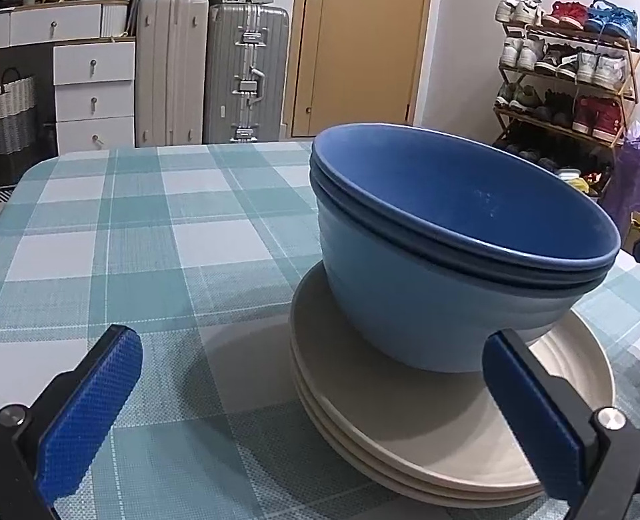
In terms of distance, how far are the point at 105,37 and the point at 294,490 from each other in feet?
6.960

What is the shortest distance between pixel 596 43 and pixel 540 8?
440mm

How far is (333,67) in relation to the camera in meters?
2.879

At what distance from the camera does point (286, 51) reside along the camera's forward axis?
78.15 inches

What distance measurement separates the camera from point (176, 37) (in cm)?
172.5

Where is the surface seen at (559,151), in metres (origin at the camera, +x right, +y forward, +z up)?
(1.359, 1.959, 0.568)

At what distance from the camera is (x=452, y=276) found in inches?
6.40

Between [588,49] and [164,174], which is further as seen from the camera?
[588,49]

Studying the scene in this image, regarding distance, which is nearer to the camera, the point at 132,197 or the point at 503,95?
the point at 132,197

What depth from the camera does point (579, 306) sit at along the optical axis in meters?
0.394

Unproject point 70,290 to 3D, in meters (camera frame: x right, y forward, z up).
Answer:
(-0.224, 0.320, -0.034)

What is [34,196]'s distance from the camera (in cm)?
46.4

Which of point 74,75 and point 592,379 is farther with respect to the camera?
point 74,75

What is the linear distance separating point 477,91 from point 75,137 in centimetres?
275.1

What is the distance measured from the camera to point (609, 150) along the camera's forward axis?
5.679 feet

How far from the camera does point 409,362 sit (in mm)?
227

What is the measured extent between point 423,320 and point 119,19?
2.125 metres
